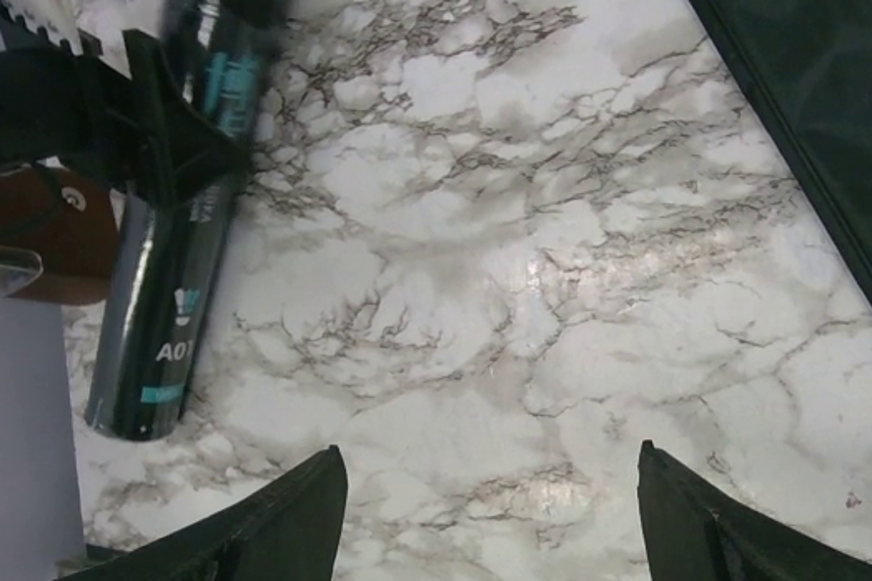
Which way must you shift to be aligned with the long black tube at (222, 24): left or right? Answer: left
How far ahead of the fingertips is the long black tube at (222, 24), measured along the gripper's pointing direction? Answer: 14.5 in
